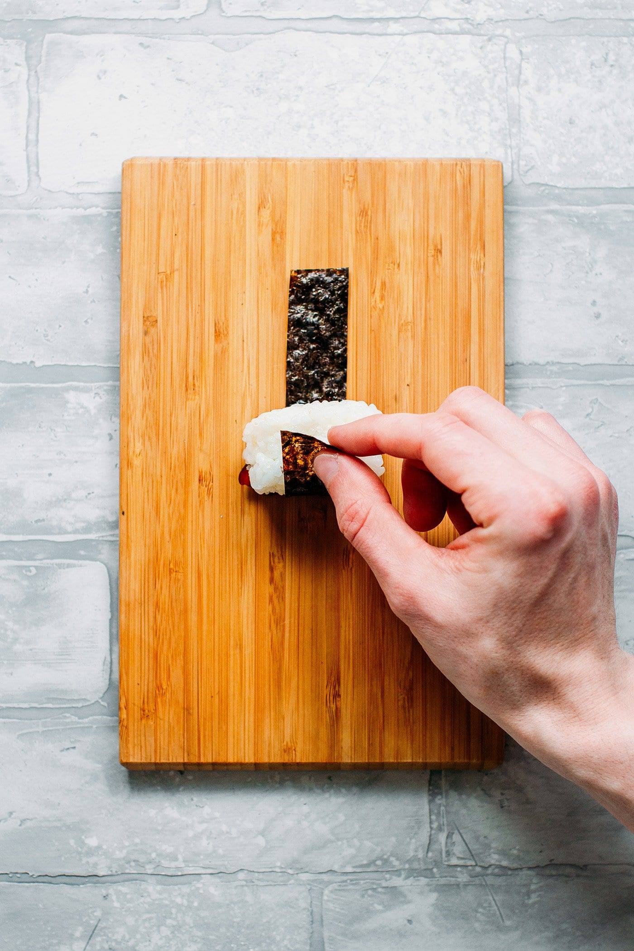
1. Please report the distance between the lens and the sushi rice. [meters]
0.390
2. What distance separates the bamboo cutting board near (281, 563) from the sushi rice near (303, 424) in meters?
0.072
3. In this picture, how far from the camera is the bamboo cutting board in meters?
0.419
